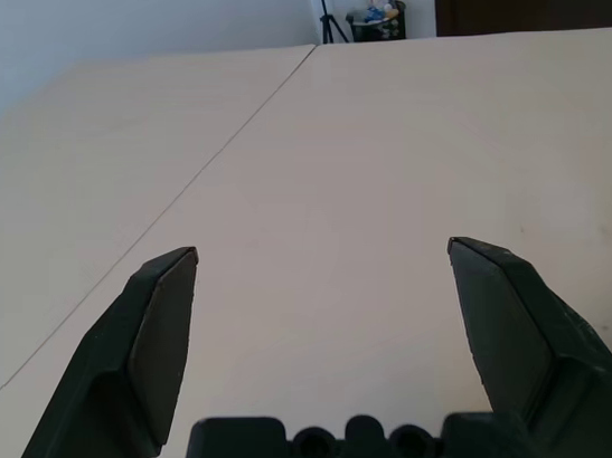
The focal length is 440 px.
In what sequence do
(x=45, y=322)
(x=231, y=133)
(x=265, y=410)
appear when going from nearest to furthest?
(x=265, y=410) < (x=45, y=322) < (x=231, y=133)

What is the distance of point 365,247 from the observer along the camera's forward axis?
0.334 m

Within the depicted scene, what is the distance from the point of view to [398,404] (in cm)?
24.1

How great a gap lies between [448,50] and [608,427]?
0.538m

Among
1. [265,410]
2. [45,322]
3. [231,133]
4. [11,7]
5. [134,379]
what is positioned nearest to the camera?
[134,379]

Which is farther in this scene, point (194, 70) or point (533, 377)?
point (194, 70)

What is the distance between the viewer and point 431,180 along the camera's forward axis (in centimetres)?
37.3

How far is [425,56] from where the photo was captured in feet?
1.767

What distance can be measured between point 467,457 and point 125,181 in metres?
0.502

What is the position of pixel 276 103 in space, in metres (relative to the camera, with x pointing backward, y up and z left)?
(-0.544, 0.153, 0.036)

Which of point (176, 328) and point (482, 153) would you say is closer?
point (176, 328)

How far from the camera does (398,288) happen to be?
0.299 m

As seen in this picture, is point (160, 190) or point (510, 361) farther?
point (160, 190)

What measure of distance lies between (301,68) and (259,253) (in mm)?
343

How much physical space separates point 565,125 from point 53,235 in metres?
0.497

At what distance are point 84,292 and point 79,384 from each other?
1.114 ft

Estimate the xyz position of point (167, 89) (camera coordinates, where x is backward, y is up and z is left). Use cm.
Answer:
(-67.3, 21.2, 21.2)

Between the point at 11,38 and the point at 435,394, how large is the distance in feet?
3.199

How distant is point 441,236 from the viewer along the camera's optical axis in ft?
1.064

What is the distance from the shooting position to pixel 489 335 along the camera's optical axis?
0.320 feet

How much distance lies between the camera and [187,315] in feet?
0.374

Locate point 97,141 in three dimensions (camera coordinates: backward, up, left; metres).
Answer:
(-0.601, 0.121, 0.286)

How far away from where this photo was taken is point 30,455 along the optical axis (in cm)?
6.1
